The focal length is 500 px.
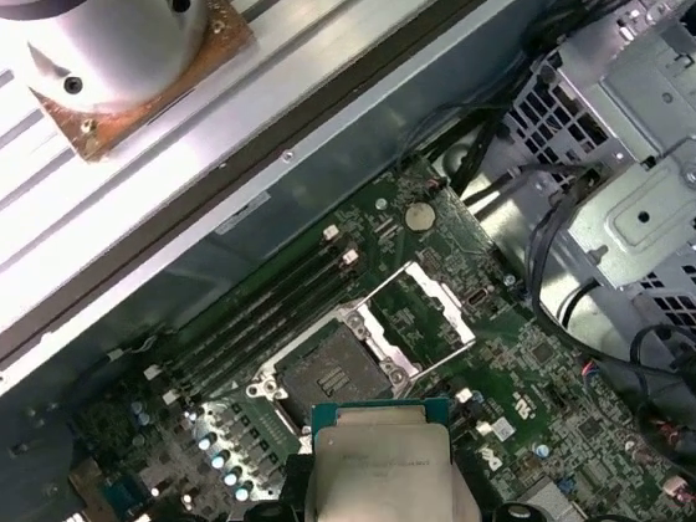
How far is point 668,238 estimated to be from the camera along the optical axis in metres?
0.25

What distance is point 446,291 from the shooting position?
27.9 centimetres

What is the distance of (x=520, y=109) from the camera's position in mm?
325

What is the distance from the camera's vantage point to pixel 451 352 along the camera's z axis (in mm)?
328

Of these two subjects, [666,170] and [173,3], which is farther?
[173,3]

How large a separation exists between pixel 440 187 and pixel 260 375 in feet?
0.57

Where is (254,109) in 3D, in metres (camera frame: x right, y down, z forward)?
(-0.069, -0.112, 0.371)

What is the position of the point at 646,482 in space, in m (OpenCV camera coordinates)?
(0.198, 0.147, 0.314)

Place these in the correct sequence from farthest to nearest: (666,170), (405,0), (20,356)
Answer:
(405,0) → (666,170) → (20,356)

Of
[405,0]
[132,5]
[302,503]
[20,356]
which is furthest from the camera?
[405,0]

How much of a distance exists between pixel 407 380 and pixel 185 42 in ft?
0.91

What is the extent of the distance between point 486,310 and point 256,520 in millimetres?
254

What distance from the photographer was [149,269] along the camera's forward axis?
188mm

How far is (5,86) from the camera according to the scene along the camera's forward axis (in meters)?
0.38

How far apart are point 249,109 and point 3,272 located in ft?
0.71

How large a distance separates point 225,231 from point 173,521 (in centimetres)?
15.0

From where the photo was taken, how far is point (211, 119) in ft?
1.22

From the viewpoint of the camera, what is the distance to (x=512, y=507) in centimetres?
10.7

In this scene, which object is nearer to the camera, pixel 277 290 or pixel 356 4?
pixel 277 290

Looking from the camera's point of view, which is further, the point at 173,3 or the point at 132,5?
the point at 173,3

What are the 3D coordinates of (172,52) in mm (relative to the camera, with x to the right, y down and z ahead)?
(-121, -144, 346)

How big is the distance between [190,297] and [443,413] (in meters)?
0.19

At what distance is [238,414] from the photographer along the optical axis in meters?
0.33
